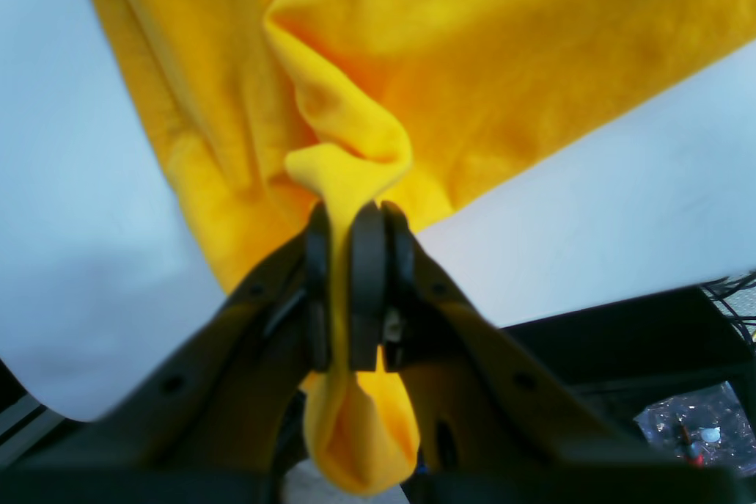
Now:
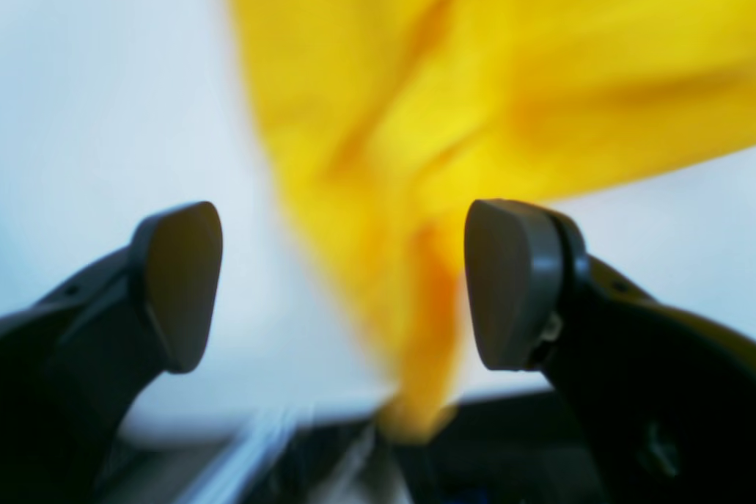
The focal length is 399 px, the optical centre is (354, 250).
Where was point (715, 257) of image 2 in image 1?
[684, 166]
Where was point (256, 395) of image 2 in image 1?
hidden
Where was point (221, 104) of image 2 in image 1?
[90, 15]
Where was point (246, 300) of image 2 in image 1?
[159, 261]
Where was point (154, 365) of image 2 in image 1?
on the gripper
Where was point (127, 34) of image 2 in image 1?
out of view
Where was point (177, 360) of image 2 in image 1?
on the gripper
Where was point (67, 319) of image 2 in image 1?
on the gripper
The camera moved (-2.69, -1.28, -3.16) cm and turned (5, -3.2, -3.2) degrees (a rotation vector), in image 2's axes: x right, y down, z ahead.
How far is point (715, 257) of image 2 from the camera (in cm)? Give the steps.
Same point in image 1: (684, 166)
Lens distortion: small
With the camera's turn undone = (684, 166) rotated by (-5, 3.2, 3.2) degrees = (722, 218)
Parallax in y = 218 − 257 = -39 px
Pixels from centre = 218 − 250 = -32 px
Depth = (focal length × move down − pixels from centre × move ahead) ÷ parallax = (399 × (-1.28) − (-32) × (-3.16)) ÷ (-39) = (-510.72 − 101.12) ÷ (-39) = -611.84 ÷ (-39) = 15.7 cm
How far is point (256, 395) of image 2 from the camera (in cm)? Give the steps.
Same point in image 1: hidden, so can't triangulate
Depth ≈ 28.2 cm
